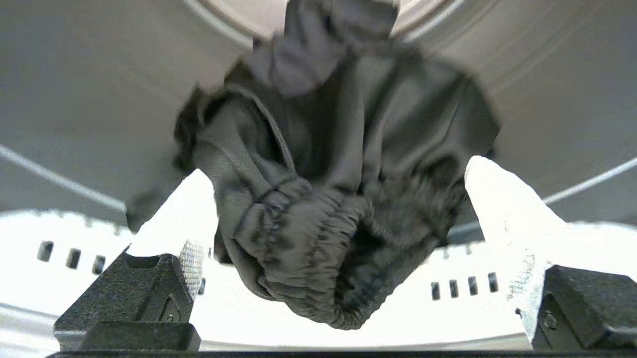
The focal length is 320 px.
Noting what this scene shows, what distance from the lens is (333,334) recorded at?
0.161 m

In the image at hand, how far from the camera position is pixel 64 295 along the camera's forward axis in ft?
0.453

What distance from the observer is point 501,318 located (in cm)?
15.2

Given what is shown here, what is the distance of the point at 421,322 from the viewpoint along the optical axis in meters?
0.159

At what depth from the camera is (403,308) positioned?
0.164 meters

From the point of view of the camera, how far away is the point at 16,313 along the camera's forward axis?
0.127 m

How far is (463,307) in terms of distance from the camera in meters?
0.159

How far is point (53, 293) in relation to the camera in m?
0.136

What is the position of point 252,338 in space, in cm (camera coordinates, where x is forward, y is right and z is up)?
(15.5, -3.2, -7.6)

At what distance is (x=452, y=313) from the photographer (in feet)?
0.520
